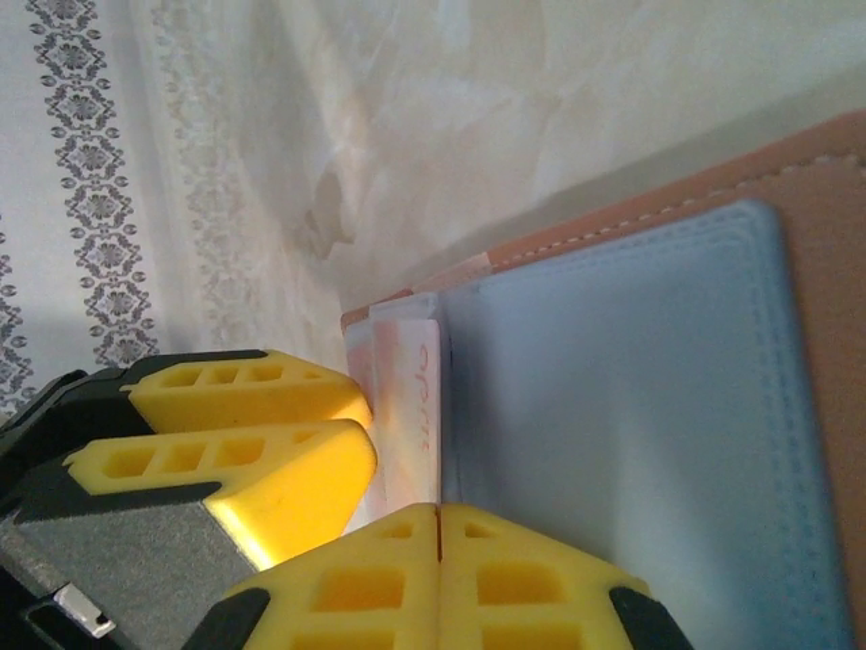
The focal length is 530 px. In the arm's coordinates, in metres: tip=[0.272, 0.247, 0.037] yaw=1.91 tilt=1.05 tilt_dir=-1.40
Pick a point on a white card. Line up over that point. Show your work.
White card: at (413, 393)
Spot straight below the gripper: (504, 505)
Offset right in the picture ≈ -0.024 m
Offset up in the picture ≈ 0.015 m
Picture right, in the arm's axes = (cos(yaw), sin(yaw)) = (cos(1.91), sin(1.91)) = (-0.333, 0.943)
Picture up, in the arm's axes = (-sin(yaw), cos(yaw)) = (-0.943, -0.333)
Move = offset right × picture right + offset up × picture up = -0.024 × (-0.333, 0.943) + 0.015 × (-0.943, -0.333) = (-0.006, -0.028) m
Target = tip + move = (0.272, 0.247) + (-0.006, -0.028) = (0.266, 0.219) m
Length of the move = √((-0.006)² + (-0.028)²) = 0.029 m
Lined up before the move (within 0.02 m)? 0.029 ≥ 0.02, so no
